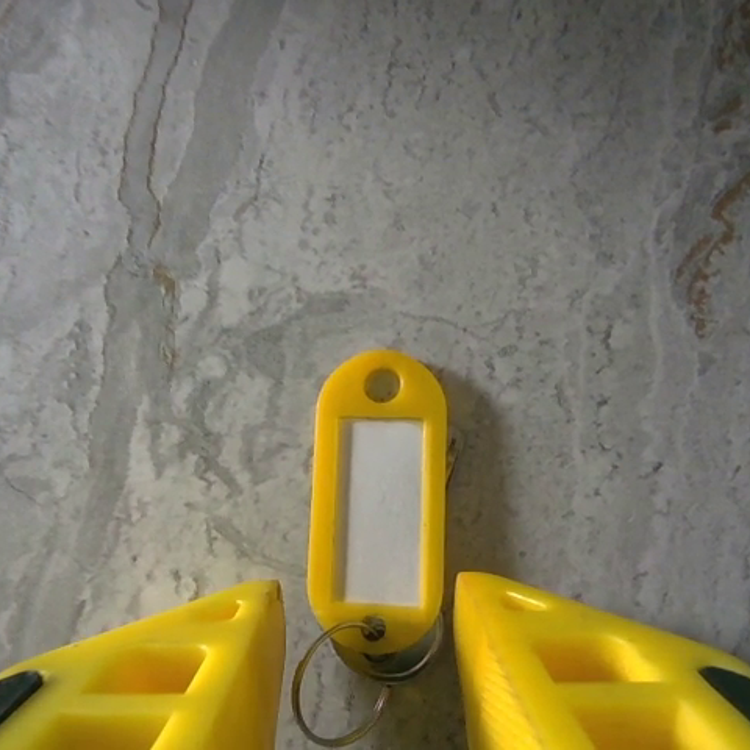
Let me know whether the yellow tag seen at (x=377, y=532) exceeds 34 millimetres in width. No
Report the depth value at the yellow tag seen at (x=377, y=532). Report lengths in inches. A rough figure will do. Looks like 4 inches.
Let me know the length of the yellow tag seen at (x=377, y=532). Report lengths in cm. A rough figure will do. Best guess, 5 centimetres.
